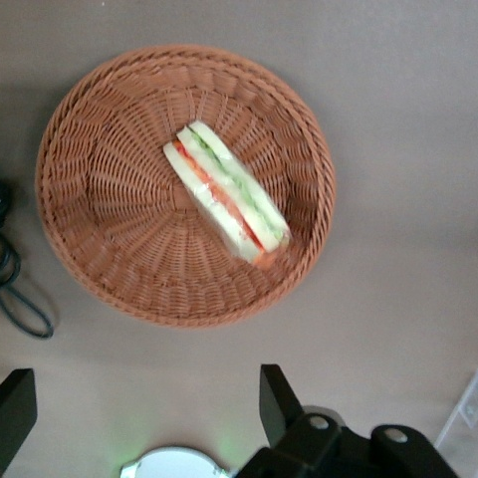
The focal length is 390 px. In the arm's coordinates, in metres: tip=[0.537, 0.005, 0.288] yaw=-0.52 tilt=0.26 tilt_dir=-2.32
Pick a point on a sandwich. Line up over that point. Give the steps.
Sandwich: pixel (254, 229)
Where the gripper would land: (199, 207)
Gap right in the image ≈ 0.048 m
Gap up in the image ≈ -0.005 m
Image right, in the arm's axes = (cos(yaw), sin(yaw)) = (cos(-0.52), sin(-0.52)) = (0.868, -0.497)
Image up, in the arm's axes = (-sin(yaw), cos(yaw)) = (0.497, 0.868)
Move = gap right × image right + gap up × image up = 0.048 × (0.868, -0.497) + (-0.005) × (0.497, 0.868) = (0.039, -0.028) m
Goal = tip + move = (0.537, 0.005) + (0.039, -0.028) = (0.576, -0.023) m
Distance to move = √(0.039² + (-0.028)²) = 0.048 m
Lined up already (within 0.02 m)? 0.048 ≥ 0.02, so no
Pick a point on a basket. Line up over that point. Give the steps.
Basket: pixel (123, 224)
Where the gripper would land: (199, 207)
Gap right in the image ≈ -0.089 m
Gap up in the image ≈ -0.043 m
Image right, in the arm's axes = (cos(yaw), sin(yaw)) = (cos(-0.52), sin(-0.52)) = (0.868, -0.497)
Image up, in the arm's axes = (-sin(yaw), cos(yaw)) = (0.497, 0.868)
Move = gap right × image right + gap up × image up = -0.089 × (0.868, -0.497) + (-0.043) × (0.497, 0.868) = (-0.099, 0.007) m
Goal = tip + move = (0.537, 0.005) + (-0.099, 0.007) = (0.438, 0.012) m
Distance to move = √((-0.099)² + 0.007²) = 0.099 m
Lined up already (within 0.02 m)? 0.099 ≥ 0.02, so no
